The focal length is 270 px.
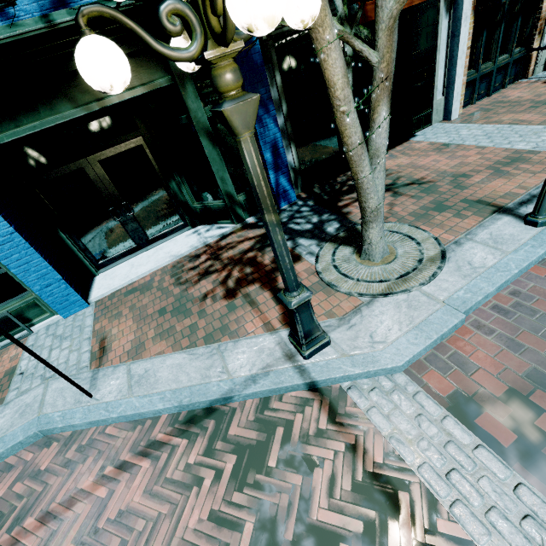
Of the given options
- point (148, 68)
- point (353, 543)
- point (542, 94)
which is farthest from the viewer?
point (542, 94)

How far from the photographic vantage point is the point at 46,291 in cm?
498

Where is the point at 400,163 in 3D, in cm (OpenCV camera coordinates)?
(308, -264, 659)

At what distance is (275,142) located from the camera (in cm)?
570

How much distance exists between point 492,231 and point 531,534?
3.45 metres

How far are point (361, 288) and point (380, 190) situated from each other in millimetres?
1319

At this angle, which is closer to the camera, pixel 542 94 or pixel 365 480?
pixel 365 480

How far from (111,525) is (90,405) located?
4.68 ft

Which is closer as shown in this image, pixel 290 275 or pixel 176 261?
pixel 290 275

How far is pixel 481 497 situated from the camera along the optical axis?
2.03 metres

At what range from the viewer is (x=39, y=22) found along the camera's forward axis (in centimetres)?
349

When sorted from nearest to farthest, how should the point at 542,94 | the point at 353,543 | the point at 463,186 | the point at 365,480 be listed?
1. the point at 353,543
2. the point at 365,480
3. the point at 463,186
4. the point at 542,94

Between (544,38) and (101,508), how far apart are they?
14879mm

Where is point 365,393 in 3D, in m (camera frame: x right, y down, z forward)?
(0.96, 1.25, 2.83)

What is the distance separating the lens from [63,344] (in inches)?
185

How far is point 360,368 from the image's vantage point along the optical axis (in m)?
2.90

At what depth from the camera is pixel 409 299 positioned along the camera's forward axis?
341 cm

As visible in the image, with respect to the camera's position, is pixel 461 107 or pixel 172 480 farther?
pixel 461 107

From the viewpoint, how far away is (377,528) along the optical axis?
2062 mm

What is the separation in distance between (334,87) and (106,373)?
4551 millimetres

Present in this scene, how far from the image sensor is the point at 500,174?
5.05 metres

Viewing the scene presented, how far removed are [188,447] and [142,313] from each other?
2.62m

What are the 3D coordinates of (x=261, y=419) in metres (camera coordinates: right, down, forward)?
(-0.12, 1.57, 2.93)
